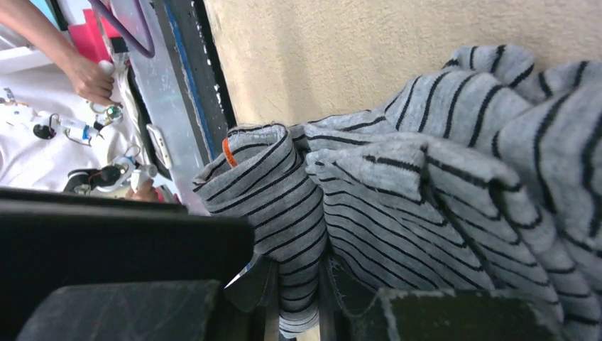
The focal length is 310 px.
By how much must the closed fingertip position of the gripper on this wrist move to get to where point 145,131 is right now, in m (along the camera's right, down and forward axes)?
(-0.485, -0.165, 0.780)

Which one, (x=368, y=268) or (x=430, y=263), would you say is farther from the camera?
(x=368, y=268)

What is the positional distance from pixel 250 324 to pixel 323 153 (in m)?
0.053

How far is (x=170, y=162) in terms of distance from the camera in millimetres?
610

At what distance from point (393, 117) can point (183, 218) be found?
0.198 ft

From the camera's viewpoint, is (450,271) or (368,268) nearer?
(450,271)

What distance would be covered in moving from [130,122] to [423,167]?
108.4cm

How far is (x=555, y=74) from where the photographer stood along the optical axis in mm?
53

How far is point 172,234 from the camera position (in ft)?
0.258

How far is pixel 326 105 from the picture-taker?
12.1 centimetres

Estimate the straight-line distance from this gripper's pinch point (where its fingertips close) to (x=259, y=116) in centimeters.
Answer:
8.3

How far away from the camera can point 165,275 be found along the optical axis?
3.08 inches

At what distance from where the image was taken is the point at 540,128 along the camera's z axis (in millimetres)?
48

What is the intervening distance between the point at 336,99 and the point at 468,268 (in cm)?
7.2

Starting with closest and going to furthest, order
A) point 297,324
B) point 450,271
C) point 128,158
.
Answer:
point 450,271 → point 297,324 → point 128,158

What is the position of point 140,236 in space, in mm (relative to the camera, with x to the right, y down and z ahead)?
(-40, 15, 74)

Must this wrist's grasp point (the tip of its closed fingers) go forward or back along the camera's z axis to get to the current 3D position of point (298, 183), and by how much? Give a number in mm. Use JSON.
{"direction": "back", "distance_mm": 39}

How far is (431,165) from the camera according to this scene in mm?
63

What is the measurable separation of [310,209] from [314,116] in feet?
0.143

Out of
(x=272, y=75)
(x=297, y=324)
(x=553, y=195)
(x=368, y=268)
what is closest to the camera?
(x=553, y=195)

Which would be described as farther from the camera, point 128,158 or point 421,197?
point 128,158

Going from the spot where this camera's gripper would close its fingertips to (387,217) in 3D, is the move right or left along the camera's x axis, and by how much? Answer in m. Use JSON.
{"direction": "right", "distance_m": 0.024}

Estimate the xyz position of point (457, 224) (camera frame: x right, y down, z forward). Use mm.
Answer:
(32, 10, 64)

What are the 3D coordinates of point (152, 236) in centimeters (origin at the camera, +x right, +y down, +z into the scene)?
(-3.8, 1.5, 7.6)

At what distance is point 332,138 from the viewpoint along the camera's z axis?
97 millimetres

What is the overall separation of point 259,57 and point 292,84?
1.26 inches

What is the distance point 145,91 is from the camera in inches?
23.04
